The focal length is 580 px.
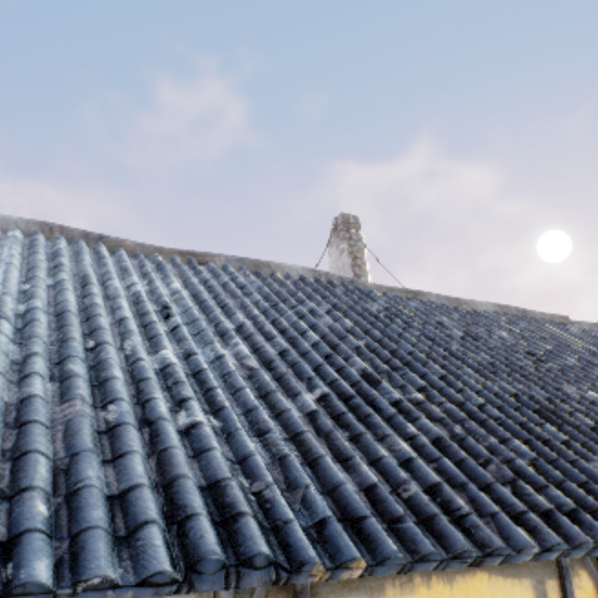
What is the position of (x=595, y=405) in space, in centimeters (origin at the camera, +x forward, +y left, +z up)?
(498, -258, -95)

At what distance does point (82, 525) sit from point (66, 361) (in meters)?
1.37

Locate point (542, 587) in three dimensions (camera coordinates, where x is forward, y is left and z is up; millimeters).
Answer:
(3284, -1437, -1721)

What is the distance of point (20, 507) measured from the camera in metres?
1.98

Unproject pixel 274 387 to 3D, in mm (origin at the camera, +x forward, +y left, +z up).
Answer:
(3500, 151, -553)

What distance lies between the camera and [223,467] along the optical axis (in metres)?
2.50

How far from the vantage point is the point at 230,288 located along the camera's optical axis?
5505 millimetres

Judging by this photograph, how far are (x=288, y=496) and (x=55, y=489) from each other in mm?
955

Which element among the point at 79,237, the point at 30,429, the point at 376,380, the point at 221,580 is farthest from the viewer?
the point at 79,237

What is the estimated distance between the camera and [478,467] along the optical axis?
10.3ft

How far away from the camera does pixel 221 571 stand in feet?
6.49

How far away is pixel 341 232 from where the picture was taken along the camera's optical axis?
11.9 m

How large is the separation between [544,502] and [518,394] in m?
1.77

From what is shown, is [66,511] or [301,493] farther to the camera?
[301,493]

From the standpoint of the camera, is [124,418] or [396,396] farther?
[396,396]

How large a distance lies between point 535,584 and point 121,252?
14.8 feet

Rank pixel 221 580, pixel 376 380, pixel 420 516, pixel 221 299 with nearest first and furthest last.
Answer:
pixel 221 580 < pixel 420 516 < pixel 376 380 < pixel 221 299

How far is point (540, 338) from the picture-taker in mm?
7246

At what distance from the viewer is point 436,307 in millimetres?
7415

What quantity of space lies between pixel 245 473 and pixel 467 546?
40.0 inches

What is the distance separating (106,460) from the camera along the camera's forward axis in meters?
2.43

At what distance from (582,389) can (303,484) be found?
3845mm
